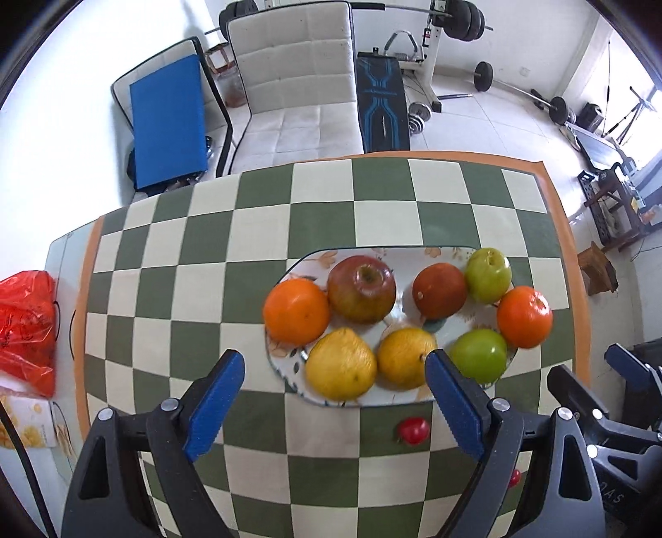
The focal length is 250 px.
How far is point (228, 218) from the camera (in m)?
0.313
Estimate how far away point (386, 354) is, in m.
0.209
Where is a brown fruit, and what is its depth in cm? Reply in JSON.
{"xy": [439, 287], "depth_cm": 21.6}
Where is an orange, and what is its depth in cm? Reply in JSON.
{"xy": [524, 316], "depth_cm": 18.1}
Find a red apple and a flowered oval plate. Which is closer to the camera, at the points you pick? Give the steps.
Red apple: at (361, 287), depth: about 21.1 cm
Flowered oval plate: at (413, 257), depth: about 25.8 cm
Comparison: 21.1 < 25.8
Closer: red apple
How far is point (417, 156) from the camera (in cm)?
33.2
